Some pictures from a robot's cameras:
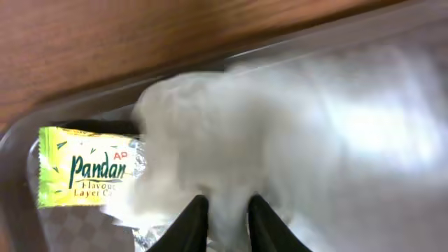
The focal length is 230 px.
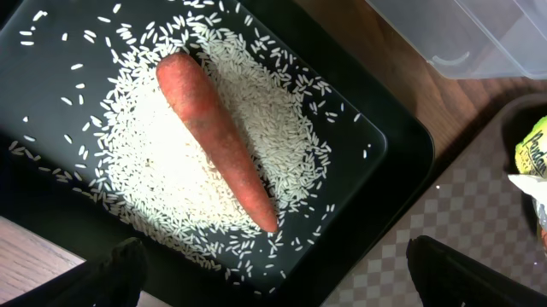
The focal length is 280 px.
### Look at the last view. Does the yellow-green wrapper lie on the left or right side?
Right.

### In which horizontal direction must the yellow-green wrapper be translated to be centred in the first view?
Right.

